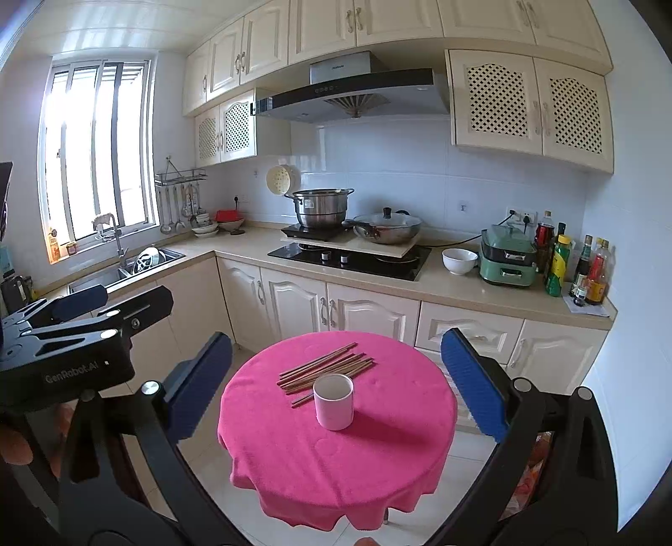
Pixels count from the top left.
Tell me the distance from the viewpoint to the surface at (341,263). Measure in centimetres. 116.0 centimetres
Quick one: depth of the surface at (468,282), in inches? 36.5 inches
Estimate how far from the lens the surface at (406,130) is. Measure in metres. 1.250 metres
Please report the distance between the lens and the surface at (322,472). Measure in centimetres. 36.3 centimetres
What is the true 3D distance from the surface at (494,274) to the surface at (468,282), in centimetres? 11.0 centimetres
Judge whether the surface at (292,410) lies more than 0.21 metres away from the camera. yes
